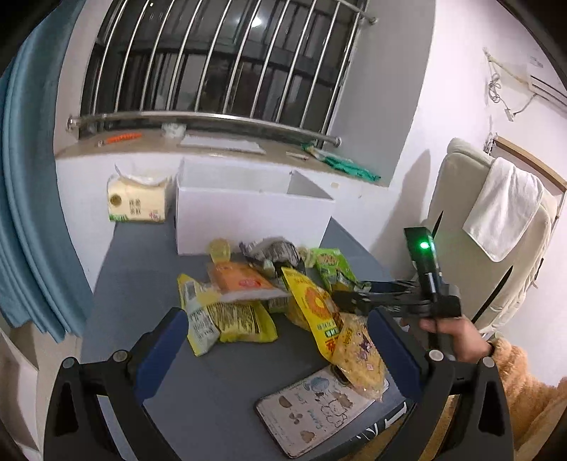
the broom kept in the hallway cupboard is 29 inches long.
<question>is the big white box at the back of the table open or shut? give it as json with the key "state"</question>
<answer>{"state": "open"}</answer>
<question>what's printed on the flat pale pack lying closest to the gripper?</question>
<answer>it has cartoon-style pictures printed on it.</answer>
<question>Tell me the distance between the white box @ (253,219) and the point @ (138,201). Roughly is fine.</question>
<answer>about 24 cm</answer>
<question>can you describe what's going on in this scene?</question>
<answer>a bunch of colourful packets are piled on a dark gray table in front of an open white box, with black gripper fingers poking in at the bottom. a person's hand reaches in from the right near a black device with a small green light. there's a big curved window with metal bars behind it all, plus a curtain on the left and a chair with a cloth over it on the right.</answer>
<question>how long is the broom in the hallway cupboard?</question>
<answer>the broom is 29 inches long.</answer>
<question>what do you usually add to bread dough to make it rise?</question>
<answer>yeast</answer>
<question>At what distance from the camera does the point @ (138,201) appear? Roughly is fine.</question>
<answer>about 36 cm</answer>
